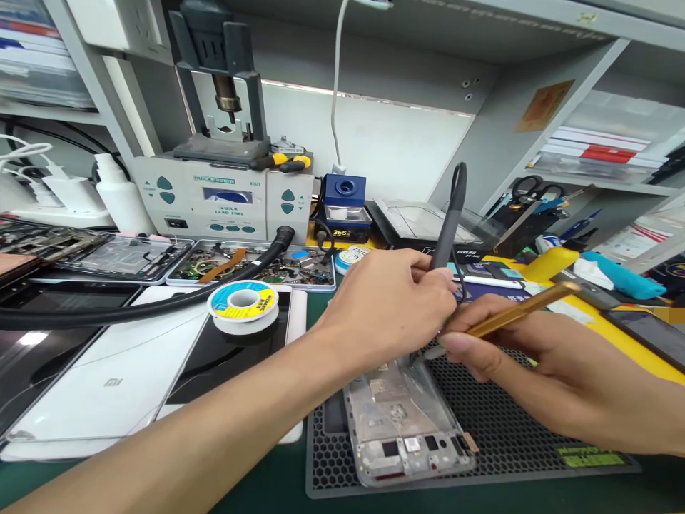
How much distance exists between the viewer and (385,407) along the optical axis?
162 mm

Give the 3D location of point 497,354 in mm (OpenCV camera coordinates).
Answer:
(89, 74, 135)

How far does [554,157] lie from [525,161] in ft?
0.118

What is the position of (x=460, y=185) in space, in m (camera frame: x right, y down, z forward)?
(0.100, -0.081, 0.200)

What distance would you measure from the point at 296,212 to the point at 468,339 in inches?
9.31

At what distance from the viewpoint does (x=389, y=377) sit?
0.182 meters

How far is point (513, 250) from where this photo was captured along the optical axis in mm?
425

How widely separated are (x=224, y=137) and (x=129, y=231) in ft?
0.633

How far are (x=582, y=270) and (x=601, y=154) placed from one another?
22.3 cm

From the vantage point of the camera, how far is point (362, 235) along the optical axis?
14.13 inches

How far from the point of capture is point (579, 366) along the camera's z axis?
11.3cm

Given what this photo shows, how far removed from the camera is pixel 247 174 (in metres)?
0.242

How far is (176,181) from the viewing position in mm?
240

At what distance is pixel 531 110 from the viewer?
0.321m

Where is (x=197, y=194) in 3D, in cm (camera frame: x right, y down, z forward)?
(-16.3, -9.3, 25.0)

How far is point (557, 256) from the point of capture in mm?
341
